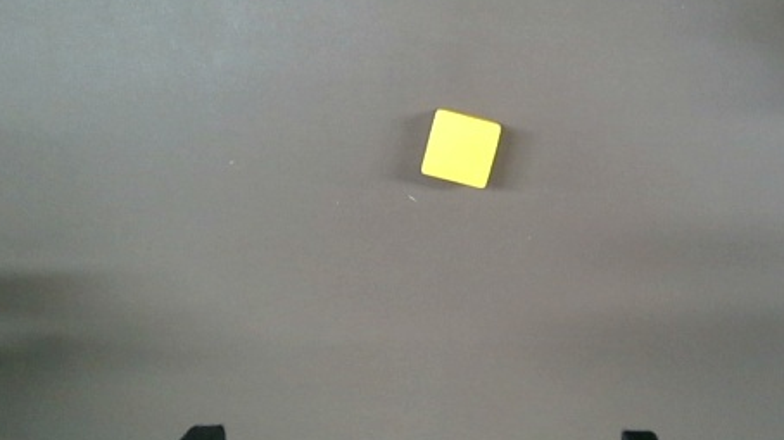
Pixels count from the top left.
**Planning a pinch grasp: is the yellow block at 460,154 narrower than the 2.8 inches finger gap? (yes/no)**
Yes.

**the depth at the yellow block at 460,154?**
Approx. 497 millimeters.

